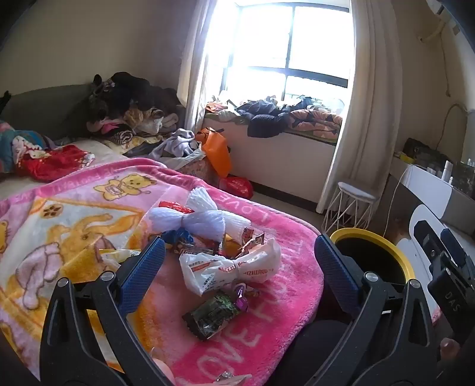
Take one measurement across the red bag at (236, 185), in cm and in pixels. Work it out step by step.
Real span ≈ 32.5 cm
Endpoints: (219, 181), (253, 190)
Span in pixels = √((253 − 219)² + (190 − 181)²) = 35 px
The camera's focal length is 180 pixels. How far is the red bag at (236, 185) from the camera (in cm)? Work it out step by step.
Depth = focal length × real span / span in pixels = 180 × 32.5 / 35 = 167.1 cm
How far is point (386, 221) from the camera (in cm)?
115.9
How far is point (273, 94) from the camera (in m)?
2.123
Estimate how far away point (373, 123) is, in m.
1.050
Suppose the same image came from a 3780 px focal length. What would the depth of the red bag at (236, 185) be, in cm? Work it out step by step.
Depth = focal length × real span / span in pixels = 3780 × 32.5 / 35 = 3510.0 cm
